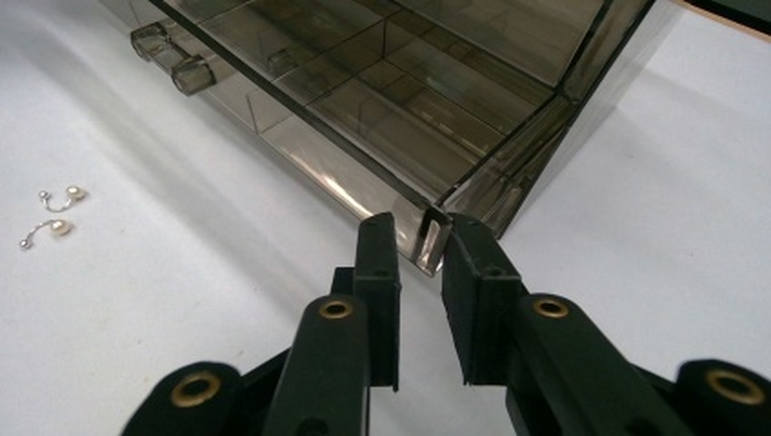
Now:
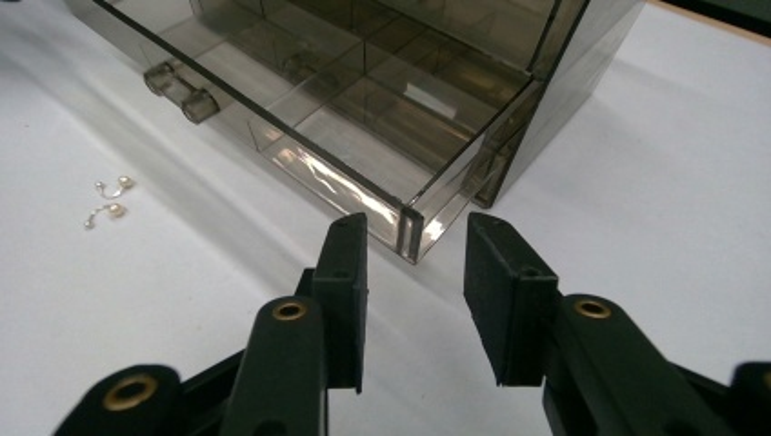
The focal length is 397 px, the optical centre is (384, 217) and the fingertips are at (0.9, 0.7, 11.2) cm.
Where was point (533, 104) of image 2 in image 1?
[560, 127]
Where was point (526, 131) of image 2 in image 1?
[552, 156]
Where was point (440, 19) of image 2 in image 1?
[450, 14]
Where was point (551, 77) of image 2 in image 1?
[589, 98]
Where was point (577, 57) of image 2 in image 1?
[617, 72]
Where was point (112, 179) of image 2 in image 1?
[60, 188]
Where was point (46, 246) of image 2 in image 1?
out of view
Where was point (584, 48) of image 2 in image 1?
[625, 61]
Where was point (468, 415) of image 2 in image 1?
out of view
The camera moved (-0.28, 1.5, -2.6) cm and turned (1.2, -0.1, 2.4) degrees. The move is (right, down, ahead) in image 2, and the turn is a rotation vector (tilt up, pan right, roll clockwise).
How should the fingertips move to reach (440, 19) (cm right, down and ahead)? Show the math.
In image 1: (450, 14)
Lens distortion: small
With the camera's turn undone = (450, 14) rotated by (-1.2, 0.1, -2.4) degrees = (442, 22)
Parallax in y = 22 - 19 = 3 px, too small to triangulate
Estimated depth ~ 14.6 cm
Right of the camera = (x - centre x) * depth / focal length = (440 - 384) * 14.6 / 397 = 2.1 cm
Down from the camera = (y - centre y) * depth / focal length = (19 - 217) * 14.6 / 397 = -7.3 cm
Offset = (right, down, depth) - fingertips = (2.1, -7.3, 14.6) - (0.9, 0.7, 11.2) = (1.2, -8.0, 3.4) cm
Between the fingers? no
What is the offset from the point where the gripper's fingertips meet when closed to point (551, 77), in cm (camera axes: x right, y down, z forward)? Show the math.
In image 1: (589, 98)
Lens distortion: small
With the camera's turn undone = (589, 98) rotated by (-1.2, 0.1, -2.4) degrees = (584, 98)
Parallax in x = 584 - 551 = 33 px
Pixels from centre = 584 - 384 = 200 px
Depth = (focal length * move right - pixels from centre * move ahead) / parallax = (397 * (-0.28) - 200 * (-2.6)) / 33 = (-111.16 - (-520)) / 33 = 408.84 / 33 = 12.4 cm
Right of the camera = (x - centre x) * depth / focal length = (551 - 384) * 12.4 / 397 = 5.2 cm
Down from the camera = (y - centre y) * depth / focal length = (77 - 217) * 12.4 / 397 = -4.4 cm
Offset = (right, down, depth) - fingertips = (5.2, -4.4, 12.4) - (0.9, 0.7, 11.2) = (4.3, -5.1, 1.2) cm
Between the fingers? no
